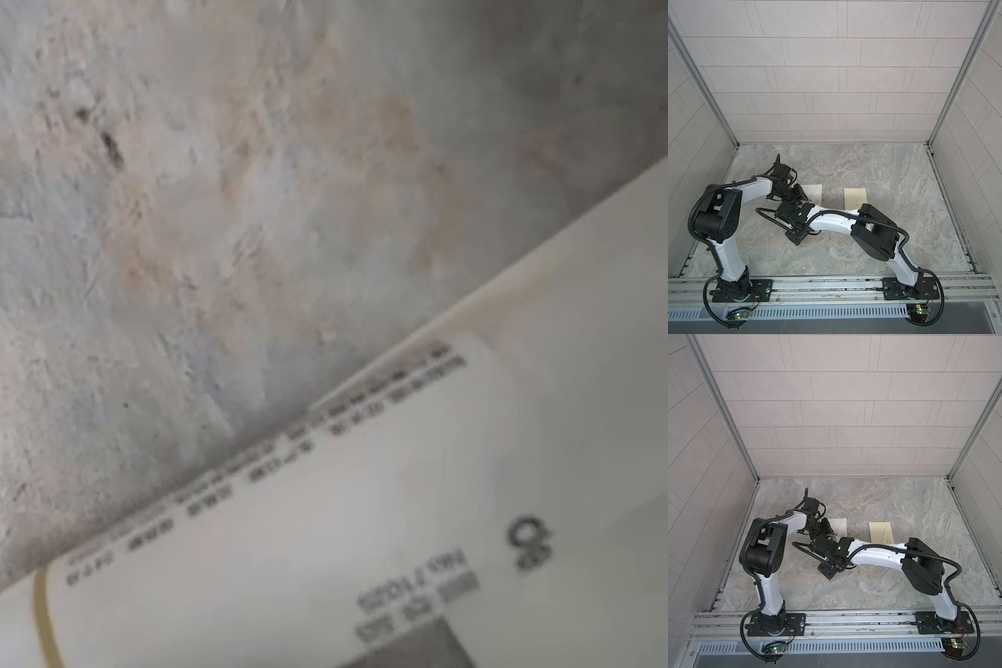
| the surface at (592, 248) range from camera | 115 mm |
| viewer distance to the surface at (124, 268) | 104 mm |
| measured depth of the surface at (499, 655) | 119 mm |
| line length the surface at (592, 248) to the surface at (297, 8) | 46 mm |
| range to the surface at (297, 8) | 106 mm |
